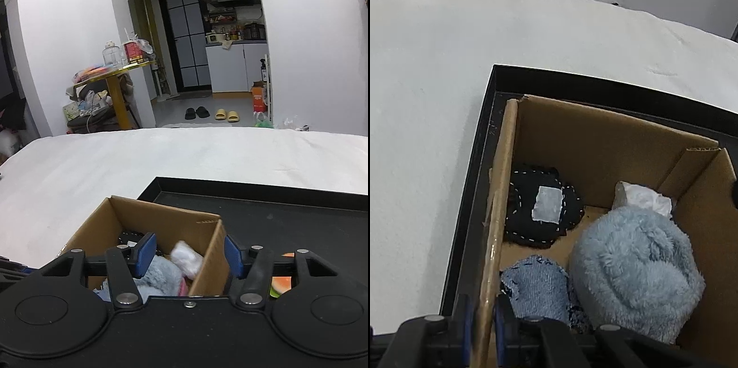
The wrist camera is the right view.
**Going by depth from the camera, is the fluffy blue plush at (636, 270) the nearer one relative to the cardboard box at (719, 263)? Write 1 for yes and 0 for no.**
1

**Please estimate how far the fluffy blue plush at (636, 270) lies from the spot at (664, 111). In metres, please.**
0.254m

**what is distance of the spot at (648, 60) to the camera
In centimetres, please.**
50.0cm

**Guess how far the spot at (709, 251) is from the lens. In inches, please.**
8.7in

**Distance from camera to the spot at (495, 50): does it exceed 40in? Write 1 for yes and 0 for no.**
0

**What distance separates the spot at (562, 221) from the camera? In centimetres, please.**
24.8cm

